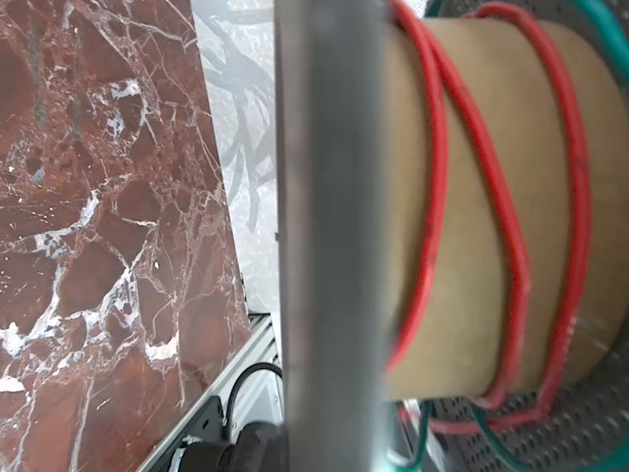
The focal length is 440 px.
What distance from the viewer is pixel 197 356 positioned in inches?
23.42

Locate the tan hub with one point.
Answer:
(469, 257)

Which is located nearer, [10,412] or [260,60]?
[10,412]

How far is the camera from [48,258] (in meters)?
0.388

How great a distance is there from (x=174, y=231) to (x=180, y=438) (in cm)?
23.3

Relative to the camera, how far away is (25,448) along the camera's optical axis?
1.179 feet

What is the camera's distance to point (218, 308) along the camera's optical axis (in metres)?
0.659

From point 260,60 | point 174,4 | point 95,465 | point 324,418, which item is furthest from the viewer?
point 260,60

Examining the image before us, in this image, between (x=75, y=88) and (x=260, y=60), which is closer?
(x=75, y=88)

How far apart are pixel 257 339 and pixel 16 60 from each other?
0.534 m

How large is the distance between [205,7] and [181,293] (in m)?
0.450

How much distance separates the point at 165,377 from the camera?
52.9 cm

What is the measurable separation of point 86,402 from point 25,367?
0.076 metres

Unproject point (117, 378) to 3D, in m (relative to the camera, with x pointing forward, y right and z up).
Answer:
(0.458, -0.202, -0.135)

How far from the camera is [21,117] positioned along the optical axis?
37.0 cm

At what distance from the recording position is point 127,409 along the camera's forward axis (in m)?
0.468

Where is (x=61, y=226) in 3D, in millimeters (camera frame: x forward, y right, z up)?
(403, -233, 9)

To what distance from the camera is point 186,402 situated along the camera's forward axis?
1.867ft
